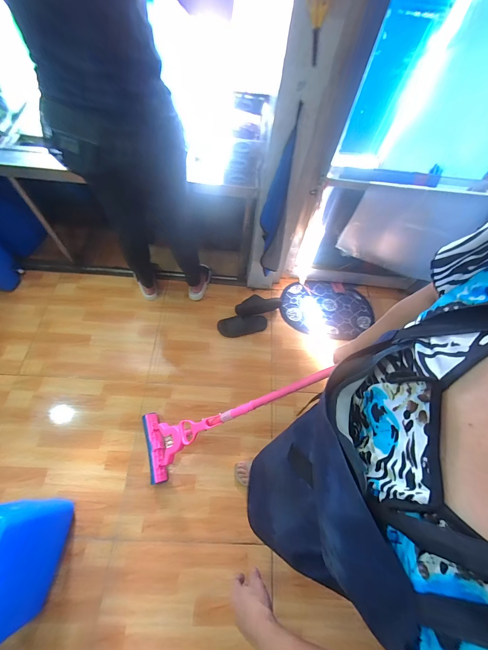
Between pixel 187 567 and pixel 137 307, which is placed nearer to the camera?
pixel 187 567

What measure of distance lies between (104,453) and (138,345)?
515 millimetres

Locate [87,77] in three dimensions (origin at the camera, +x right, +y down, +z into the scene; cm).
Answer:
(-37.2, -59.0, 64.2)

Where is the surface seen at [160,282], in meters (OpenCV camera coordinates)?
(-0.508, -0.260, 1.651)

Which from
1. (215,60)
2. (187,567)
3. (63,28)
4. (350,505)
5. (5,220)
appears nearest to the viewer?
(350,505)

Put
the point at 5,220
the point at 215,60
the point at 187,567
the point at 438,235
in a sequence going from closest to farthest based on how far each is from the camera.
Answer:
the point at 215,60
the point at 187,567
the point at 438,235
the point at 5,220

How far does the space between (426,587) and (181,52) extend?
1.431m

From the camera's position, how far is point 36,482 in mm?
1135

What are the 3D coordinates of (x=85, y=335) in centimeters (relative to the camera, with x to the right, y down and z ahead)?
(-87.3, 5.6, 148.3)

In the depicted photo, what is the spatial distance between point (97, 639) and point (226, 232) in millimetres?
1762

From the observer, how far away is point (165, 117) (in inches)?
30.30

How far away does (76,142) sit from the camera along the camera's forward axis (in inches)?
27.58

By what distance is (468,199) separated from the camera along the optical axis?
1.151 m

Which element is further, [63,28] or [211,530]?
[211,530]

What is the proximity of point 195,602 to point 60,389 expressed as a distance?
3.484ft

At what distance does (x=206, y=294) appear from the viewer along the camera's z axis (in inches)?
63.86

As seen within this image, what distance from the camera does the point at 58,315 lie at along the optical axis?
1518 millimetres

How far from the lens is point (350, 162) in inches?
80.08

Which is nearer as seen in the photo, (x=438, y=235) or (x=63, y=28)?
(x=63, y=28)

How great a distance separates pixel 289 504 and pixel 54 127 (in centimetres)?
104.6

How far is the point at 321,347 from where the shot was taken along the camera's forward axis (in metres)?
1.541

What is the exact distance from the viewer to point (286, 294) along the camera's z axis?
1684 mm

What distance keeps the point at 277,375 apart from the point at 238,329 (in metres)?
0.330
